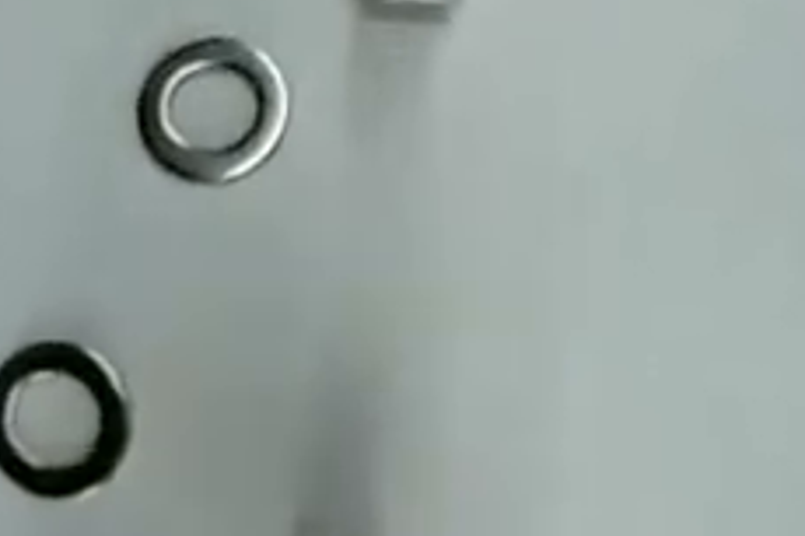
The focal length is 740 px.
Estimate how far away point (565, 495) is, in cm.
16.2
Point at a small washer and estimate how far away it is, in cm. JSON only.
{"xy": [218, 54], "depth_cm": 17.4}
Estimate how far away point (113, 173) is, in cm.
17.0
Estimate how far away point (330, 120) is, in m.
0.173
